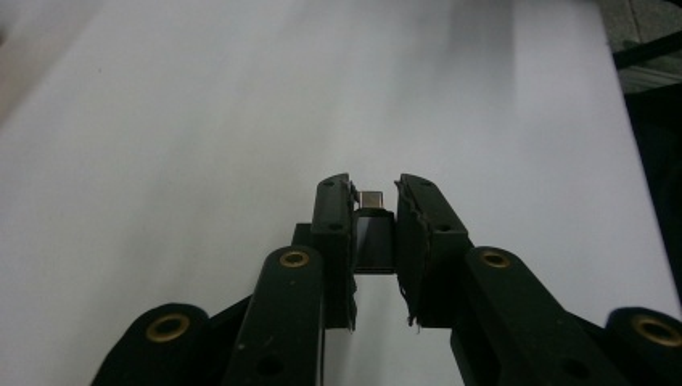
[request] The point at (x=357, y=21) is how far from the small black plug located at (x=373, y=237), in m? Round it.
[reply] approximately 0.16 meters
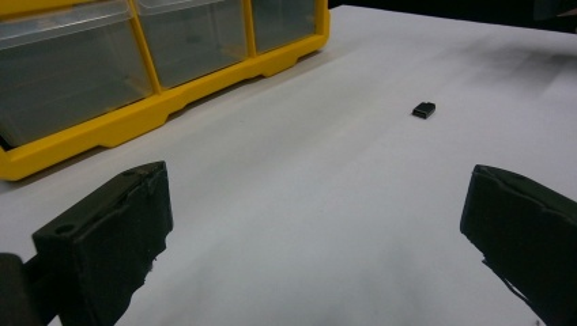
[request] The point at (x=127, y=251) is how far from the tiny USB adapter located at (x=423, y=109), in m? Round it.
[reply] approximately 0.28 meters
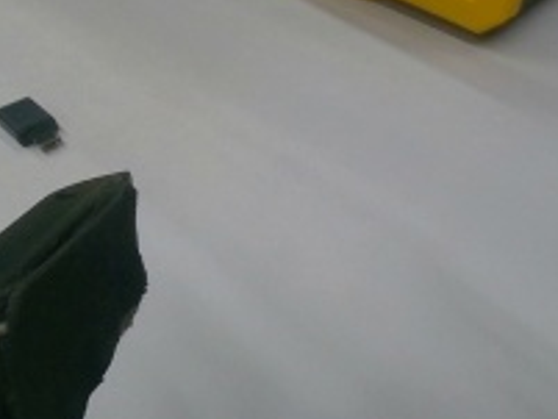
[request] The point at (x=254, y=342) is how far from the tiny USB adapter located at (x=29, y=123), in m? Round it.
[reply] approximately 0.12 meters
